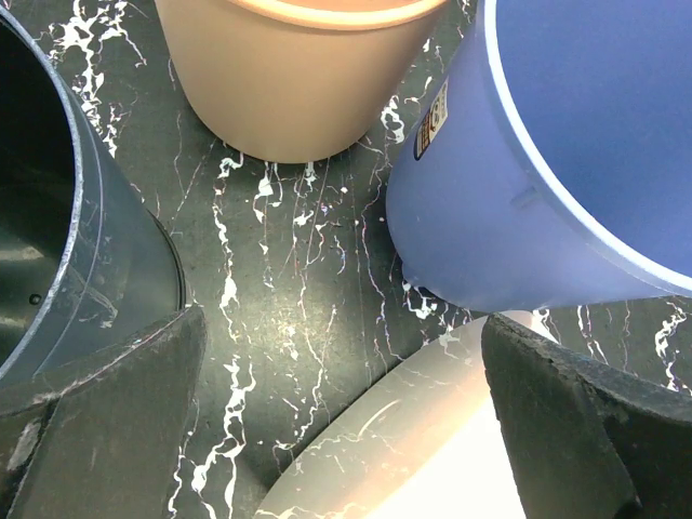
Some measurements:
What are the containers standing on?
A black marble-look surface

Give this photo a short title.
Three Containers on Black Marble

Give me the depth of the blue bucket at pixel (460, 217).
0.298 m

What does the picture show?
Dark gripper fingers reach over a black, white-veined marble-look surface holding a dark container, a tan one, a blue one and a pale rounded object.

